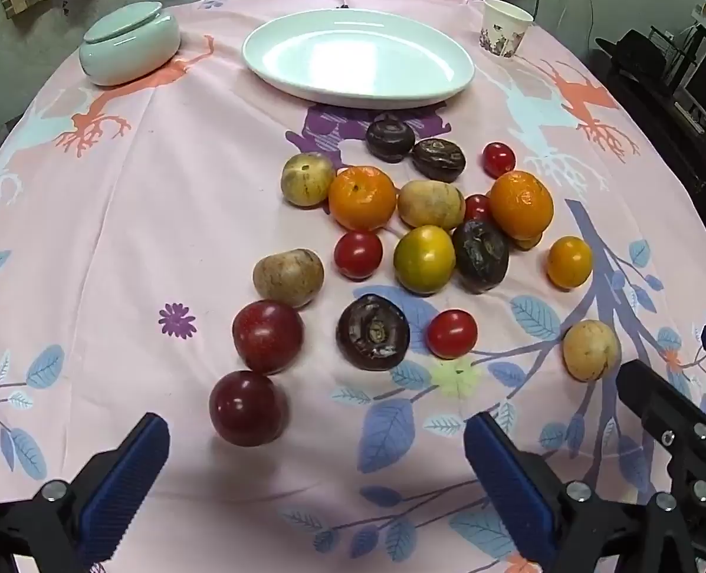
is the spot at (281, 131) more distant from the lens than the spot at (499, 473)
Format: JSON

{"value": true}

Depth-wise, the cup at (506, 27) or the jar at (130, 43): which comes first? Format: JSON

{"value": "jar"}

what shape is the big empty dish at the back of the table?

It's an oval.

Pick the nearer of the cloth at (174, 185) and the plate at (357, 58). Format: JSON

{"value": "cloth"}

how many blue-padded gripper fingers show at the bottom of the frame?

There are two blue-padded fingers.

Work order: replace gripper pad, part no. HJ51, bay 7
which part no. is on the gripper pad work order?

HJ51

When you look at this photo, can you tell me which of the two, the spot at (435, 124) or the spot at (320, 247), is positioned farther away from the camera that took it? Format: JSON

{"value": "spot at (435, 124)"}

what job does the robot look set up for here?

Picking up or sorting produce

